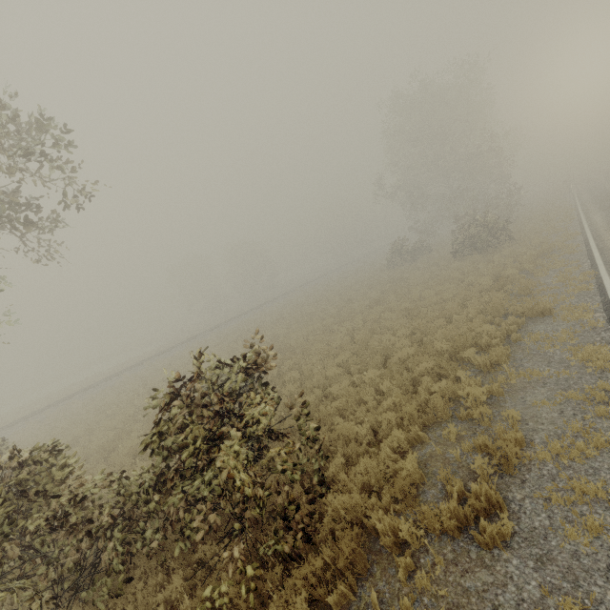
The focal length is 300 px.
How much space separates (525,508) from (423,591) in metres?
1.94

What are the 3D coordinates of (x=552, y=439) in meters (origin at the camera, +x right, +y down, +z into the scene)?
(4.45, 2.43, 5.49)

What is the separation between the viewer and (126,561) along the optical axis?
6.05 metres

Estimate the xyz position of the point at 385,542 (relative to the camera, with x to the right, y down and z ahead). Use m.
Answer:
(1.21, 3.58, 4.59)

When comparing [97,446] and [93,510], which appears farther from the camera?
[97,446]

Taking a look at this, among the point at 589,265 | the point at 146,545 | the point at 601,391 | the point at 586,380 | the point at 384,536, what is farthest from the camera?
the point at 589,265

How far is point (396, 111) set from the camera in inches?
1205

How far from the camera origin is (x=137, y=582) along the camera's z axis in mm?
5664

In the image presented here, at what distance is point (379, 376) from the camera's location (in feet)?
33.4

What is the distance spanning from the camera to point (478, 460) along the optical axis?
5.17 meters

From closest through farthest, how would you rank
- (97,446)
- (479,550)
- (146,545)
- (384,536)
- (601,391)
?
(479,550) → (384,536) → (146,545) → (601,391) → (97,446)

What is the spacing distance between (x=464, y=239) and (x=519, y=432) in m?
21.3

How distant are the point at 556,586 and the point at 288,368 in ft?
38.9

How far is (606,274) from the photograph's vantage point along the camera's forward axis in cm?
1105

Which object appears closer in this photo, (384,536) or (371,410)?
(384,536)

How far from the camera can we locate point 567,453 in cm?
513

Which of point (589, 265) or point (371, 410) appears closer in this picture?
point (371, 410)

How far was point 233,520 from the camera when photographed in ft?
21.1

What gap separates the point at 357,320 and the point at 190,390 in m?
12.7

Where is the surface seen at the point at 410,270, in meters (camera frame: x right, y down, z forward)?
(9.39, -3.10, 27.19)

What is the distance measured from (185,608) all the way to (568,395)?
26.8 ft
